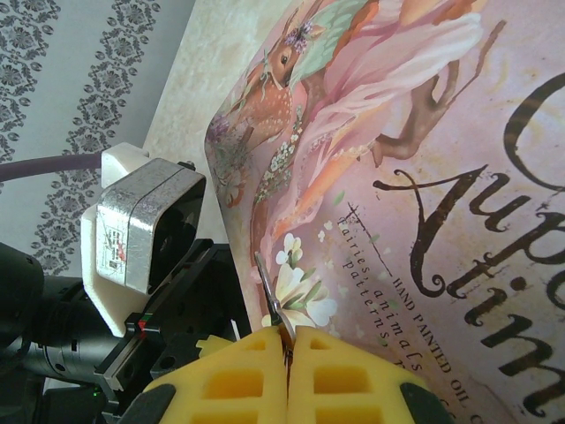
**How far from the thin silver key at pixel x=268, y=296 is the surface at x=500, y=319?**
7cm

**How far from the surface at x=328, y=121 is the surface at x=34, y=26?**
64cm

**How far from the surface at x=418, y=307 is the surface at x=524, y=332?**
2cm

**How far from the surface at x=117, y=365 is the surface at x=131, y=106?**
61cm

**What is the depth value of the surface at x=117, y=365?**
14cm

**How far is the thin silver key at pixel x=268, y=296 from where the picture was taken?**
12cm

